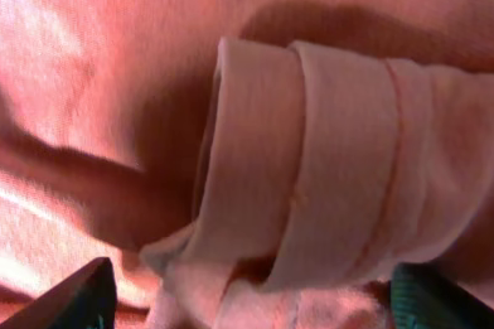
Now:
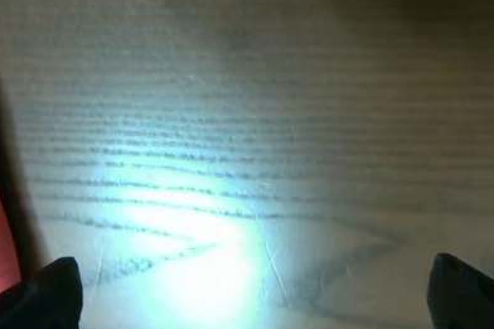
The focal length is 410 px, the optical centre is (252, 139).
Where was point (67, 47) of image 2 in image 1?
out of view
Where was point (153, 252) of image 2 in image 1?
out of view
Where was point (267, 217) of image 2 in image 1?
out of view
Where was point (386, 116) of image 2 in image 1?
out of view
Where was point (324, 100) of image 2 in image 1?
out of view
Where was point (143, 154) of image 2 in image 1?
out of view
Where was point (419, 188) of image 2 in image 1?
out of view
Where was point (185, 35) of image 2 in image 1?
out of view
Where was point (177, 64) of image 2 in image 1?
out of view
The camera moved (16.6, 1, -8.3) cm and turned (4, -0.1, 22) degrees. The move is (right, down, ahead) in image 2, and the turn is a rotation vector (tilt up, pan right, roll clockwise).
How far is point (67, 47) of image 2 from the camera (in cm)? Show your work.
Same point in image 1: out of view, so can't triangulate
Depth ≈ 16.7 cm
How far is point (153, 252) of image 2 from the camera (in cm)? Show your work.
Same point in image 1: out of view, so can't triangulate
Depth ≈ 19.7 cm
